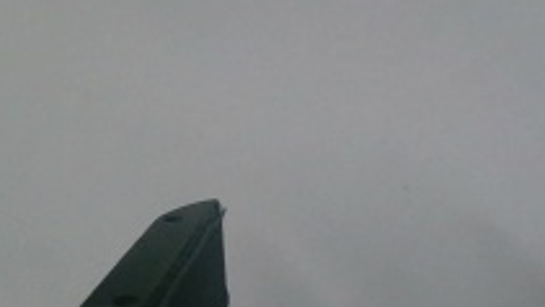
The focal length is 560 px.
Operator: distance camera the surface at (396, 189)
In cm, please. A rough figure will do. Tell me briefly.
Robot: It's roughly 16 cm from the lens.
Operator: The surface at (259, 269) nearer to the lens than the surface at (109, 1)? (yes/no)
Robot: Yes
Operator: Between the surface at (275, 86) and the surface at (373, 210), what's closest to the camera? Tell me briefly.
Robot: It looks like the surface at (373, 210) is nearer.
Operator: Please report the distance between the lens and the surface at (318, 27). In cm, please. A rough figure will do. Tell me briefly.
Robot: Approximately 22 cm.
